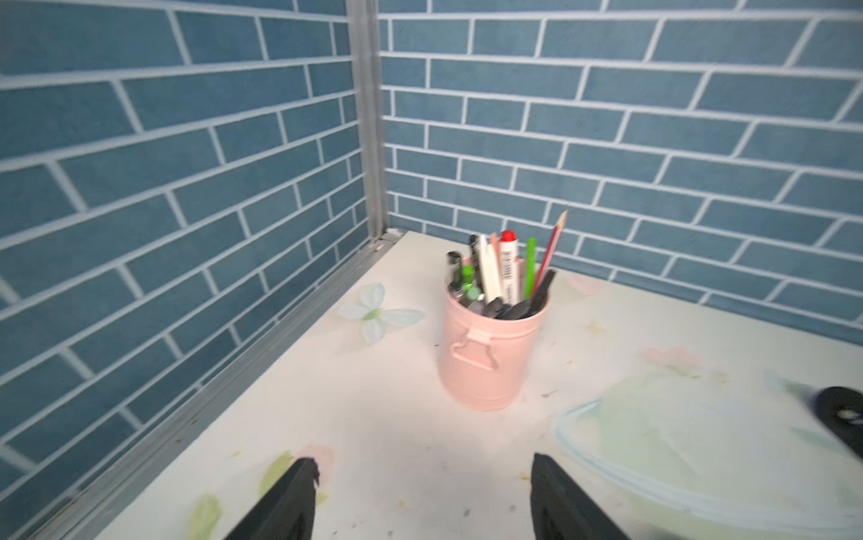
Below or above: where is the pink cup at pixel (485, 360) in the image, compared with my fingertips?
above
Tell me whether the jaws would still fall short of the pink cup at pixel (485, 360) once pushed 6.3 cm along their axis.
yes
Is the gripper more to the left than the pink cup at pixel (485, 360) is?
yes
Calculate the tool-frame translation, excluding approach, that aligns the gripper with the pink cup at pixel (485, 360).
5.4 cm to the right and 8.1 cm down
